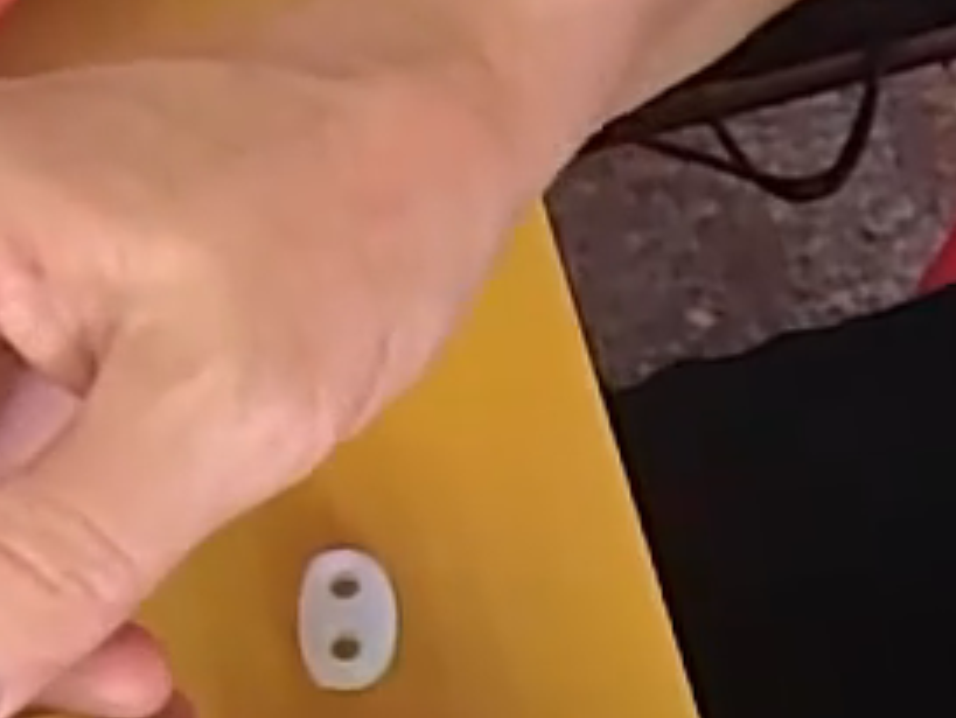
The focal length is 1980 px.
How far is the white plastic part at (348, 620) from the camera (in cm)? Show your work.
Edges: (347, 547), (347, 694)
True size ≈ 2.4 cm
Apparent size = 694 - 547 = 147 px
Distance = focal length × true size / apparent size = 1980 × 2.4 / 147 = 32.3 cm
